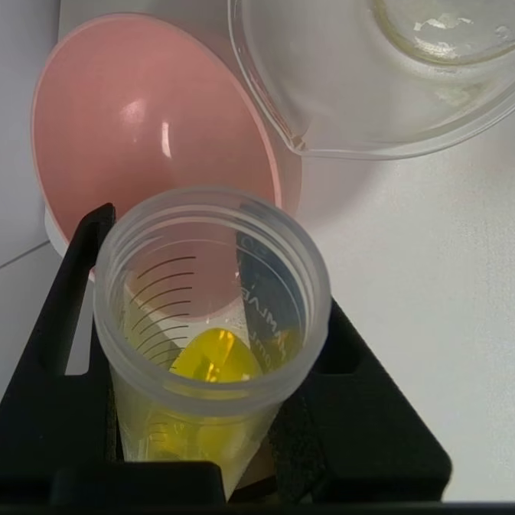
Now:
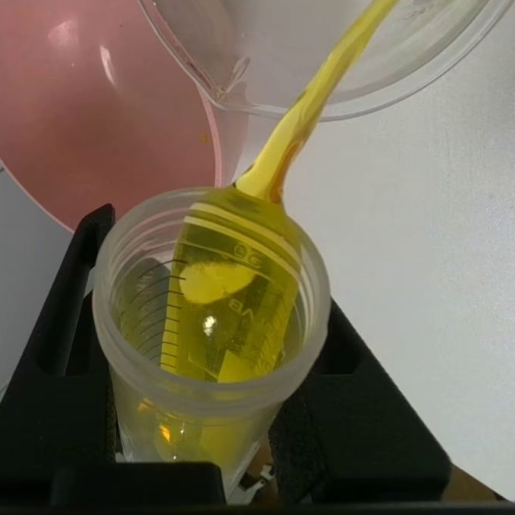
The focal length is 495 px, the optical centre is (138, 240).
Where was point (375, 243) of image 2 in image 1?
[413, 330]
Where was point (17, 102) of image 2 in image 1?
[79, 169]
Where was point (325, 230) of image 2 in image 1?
[362, 315]
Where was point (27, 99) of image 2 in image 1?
[89, 167]
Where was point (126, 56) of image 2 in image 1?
[185, 137]
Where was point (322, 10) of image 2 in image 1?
[369, 106]
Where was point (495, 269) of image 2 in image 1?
out of view
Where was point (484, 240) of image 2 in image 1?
out of view
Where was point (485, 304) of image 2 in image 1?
out of view
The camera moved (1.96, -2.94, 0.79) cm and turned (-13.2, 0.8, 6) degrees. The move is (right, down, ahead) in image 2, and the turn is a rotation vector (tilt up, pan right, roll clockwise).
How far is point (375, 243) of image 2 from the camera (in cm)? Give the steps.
Match in image 1: (413, 330)
Lens distortion: small
Corrected for the turn = (413, 330) rotated by (13.2, -0.8, -6) degrees = (404, 187)
Shift in y = 187 - 243 = -56 px
Pixels from centre = 187 - 240 = -53 px
Depth = (focal length * move down - pixels from centre * move ahead) / shift = (495 * (-2.94) - (-53) * 0.79) / (-56) = (-1455.3 - (-41.87)) / (-56) = -1413.43 / (-56) = 25.2 cm
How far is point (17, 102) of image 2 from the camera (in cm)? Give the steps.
Match in image 1: (79, 169)
Lens distortion: small
Corrected for the turn = (79, 169) rotated by (13.2, -0.8, -6) degrees = (54, 54)
Shift in y = 54 - 102 = -48 px
Pixels from centre = 54 - 240 = -186 px
Depth = (focal length * move down - pixels from centre * move ahead) / shift = (495 * (-2.94) - (-186) * 0.79) / (-48) = (-1455.3 - (-146.94)) / (-48) = -1308.36 / (-48) = 27.3 cm
